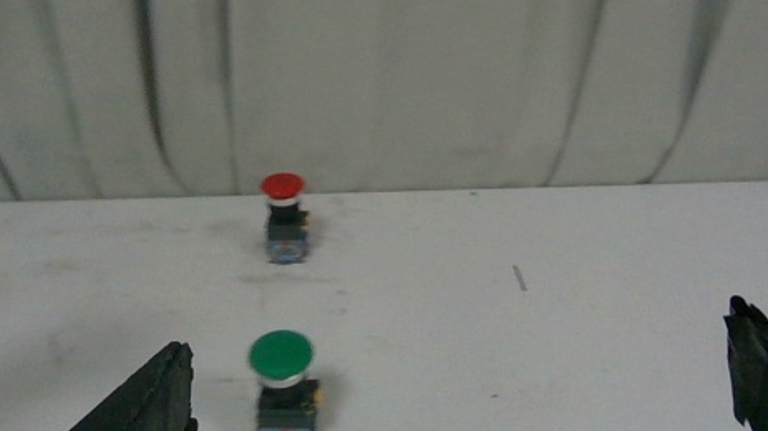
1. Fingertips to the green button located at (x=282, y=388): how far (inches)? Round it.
12
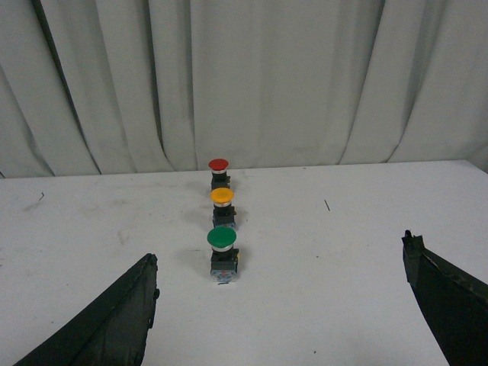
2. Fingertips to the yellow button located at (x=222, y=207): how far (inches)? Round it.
15
